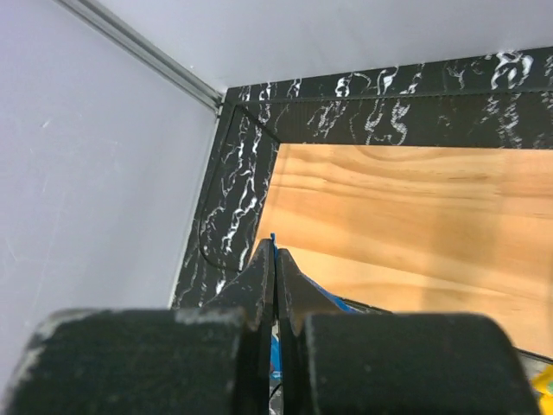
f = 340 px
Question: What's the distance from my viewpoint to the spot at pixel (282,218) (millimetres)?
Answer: around 366 millimetres

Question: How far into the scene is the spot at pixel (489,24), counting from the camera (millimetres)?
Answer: around 410 millimetres

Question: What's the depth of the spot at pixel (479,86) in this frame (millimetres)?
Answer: around 453 millimetres

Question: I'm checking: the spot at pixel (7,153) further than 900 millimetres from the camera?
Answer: no

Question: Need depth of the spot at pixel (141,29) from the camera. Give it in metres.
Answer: around 0.571 metres

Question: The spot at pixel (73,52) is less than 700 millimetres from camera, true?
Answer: yes

